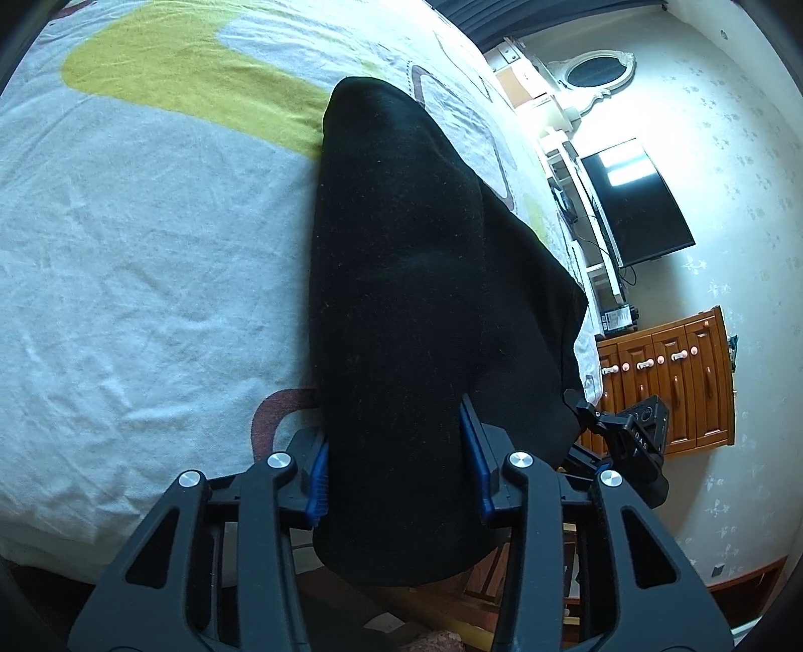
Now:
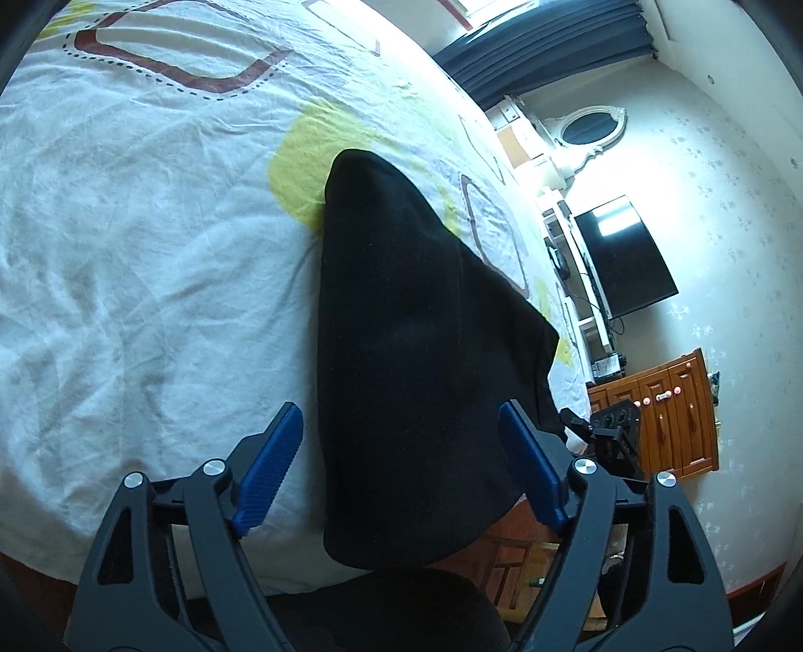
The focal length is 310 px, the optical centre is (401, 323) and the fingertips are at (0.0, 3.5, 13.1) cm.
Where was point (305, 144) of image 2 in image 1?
[165, 37]
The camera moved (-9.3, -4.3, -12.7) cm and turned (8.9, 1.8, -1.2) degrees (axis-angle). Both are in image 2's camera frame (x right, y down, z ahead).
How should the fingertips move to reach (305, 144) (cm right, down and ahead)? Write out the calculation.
Same point in image 1: (165, 37)
Lens distortion: too large to triangulate
Depth ≈ 21.6 cm
Right of the camera ≈ -7.9 cm
Down from the camera ≈ -14.8 cm
Offset = (right, down, depth) − fingertips = (-7.9, -14.8, 21.6) − (0.0, 3.5, 13.1) = (-7.9, -18.3, 8.5) cm
Between the fingers? no
